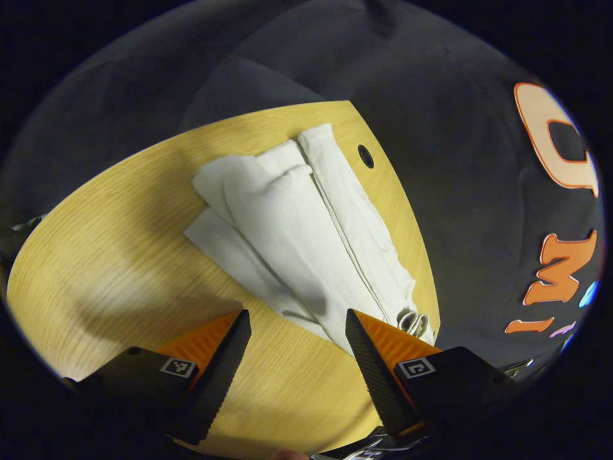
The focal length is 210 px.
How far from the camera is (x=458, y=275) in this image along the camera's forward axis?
527 mm

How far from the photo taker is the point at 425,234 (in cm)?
53.9

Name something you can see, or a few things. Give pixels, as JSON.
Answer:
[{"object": "wooden table", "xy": [107, 268]}]

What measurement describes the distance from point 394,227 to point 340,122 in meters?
0.255

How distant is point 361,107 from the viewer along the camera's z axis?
413mm

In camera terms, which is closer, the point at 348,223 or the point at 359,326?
the point at 359,326

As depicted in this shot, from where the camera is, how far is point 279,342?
148mm

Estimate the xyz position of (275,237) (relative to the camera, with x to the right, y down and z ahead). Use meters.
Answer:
(-0.025, 0.007, 0.162)

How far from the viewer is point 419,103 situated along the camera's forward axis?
1.024 ft

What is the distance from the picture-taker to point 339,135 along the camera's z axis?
317 mm

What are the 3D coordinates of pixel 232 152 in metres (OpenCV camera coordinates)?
(-0.065, -0.079, 0.161)

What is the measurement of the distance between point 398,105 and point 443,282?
2.105 feet

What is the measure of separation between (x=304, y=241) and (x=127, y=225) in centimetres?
14.6

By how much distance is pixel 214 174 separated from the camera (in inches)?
5.41

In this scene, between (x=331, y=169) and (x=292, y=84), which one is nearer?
(x=331, y=169)

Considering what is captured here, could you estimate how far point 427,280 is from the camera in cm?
52.6

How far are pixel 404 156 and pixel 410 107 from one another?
5.84 inches

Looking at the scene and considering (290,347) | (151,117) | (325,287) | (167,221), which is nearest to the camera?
(167,221)
